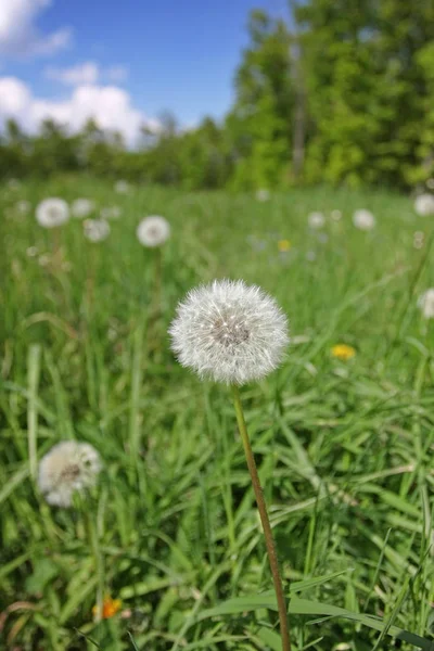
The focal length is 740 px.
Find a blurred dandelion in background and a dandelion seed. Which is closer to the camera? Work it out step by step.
Blurred dandelion in background: pixel (67, 471), depth ≈ 45.3 cm
Dandelion seed: pixel (229, 332), depth ≈ 29.1 cm
Depths: 29.1 < 45.3
Closer to the camera: dandelion seed
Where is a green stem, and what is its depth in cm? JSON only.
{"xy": [265, 522], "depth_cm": 26.2}
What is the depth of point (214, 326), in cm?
29.3
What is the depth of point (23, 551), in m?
0.488
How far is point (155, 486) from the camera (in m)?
0.464
